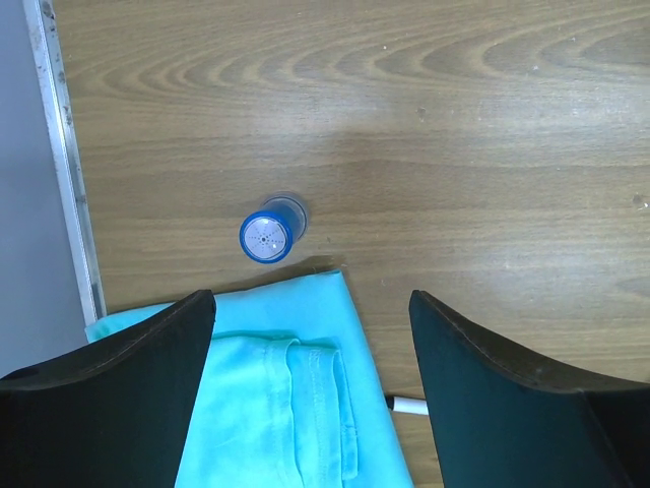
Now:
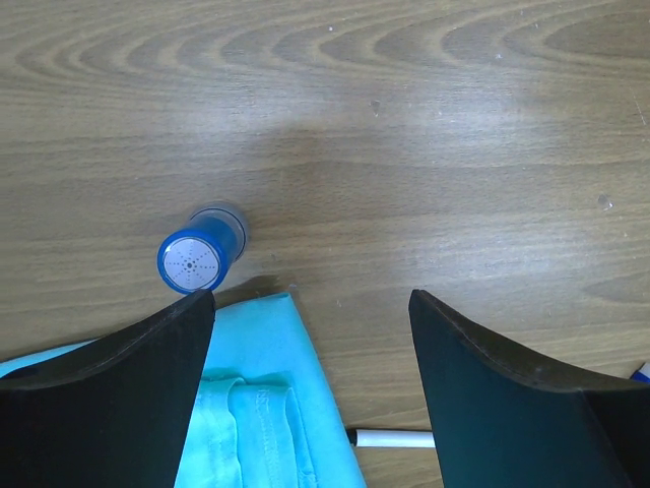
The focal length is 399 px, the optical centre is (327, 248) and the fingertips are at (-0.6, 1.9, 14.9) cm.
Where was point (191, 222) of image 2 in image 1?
[264, 206]
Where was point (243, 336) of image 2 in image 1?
[301, 304]
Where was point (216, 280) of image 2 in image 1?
[283, 252]
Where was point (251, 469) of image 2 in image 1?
[302, 417]
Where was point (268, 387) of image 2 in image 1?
[319, 348]
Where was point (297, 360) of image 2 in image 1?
[344, 329]
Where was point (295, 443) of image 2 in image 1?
[339, 399]
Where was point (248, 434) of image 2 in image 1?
[301, 387]
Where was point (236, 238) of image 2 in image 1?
[299, 221]
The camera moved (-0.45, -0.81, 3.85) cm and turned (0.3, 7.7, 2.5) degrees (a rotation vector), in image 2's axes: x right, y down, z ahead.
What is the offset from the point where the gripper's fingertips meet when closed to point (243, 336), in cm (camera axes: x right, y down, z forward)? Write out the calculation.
Same point in image 1: (301, 304)
Lens distortion: small
Without the rotation = (301, 304) rotated by (-0.3, -7.7, -2.5) degrees = (249, 309)
Parallax in y = 309 - 336 = -27 px
Pixels from centre = 309 - 248 = 61 px
Depth = (focal length · move down - pixels from centre · move ahead) / parallax = (399 · (-0.81) - 61 · 3.85) / (-27) = (-323.19 - 234.85) / (-27) = -558.04 / (-27) = 20.7 cm
Right of the camera = (x - centre x) · depth / focal length = (243 - 327) · 20.7 / 399 = -4.4 cm
Down from the camera = (y - centre y) · depth / focal length = (336 - 248) · 20.7 / 399 = 4.6 cm
Offset = (right, down, depth) - fingertips = (-4.4, 4.6, 20.7) - (-0.6, 1.9, 14.9) = (-3.8, 2.7, 5.8) cm
Between the fingers? no
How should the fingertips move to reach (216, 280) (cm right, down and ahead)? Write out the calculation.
Same point in image 1: (283, 252)
Lens distortion: small
Without the rotation = (283, 252) rotated by (-0.3, -7.7, -2.5) degrees = (228, 257)
Parallax in y = 257 - 280 = -23 px
Pixels from centre = 257 - 248 = 9 px
Depth = (focal length · move down - pixels from centre · move ahead) / parallax = (399 · (-0.81) - 9 · 3.85) / (-23) = (-323.19 - 34.65) / (-23) = -357.84 / (-23) = 15.6 cm
Right of the camera = (x - centre x) · depth / focal length = (216 - 327) · 15.6 / 399 = -4.3 cm
Down from the camera = (y - centre y) · depth / focal length = (280 - 248) · 15.6 / 399 = 1.3 cm
Offset = (right, down, depth) - fingertips = (-4.3, 1.3, 15.6) - (-0.6, 1.9, 14.9) = (-3.7, -0.6, 0.7) cm
Between the fingers? maybe
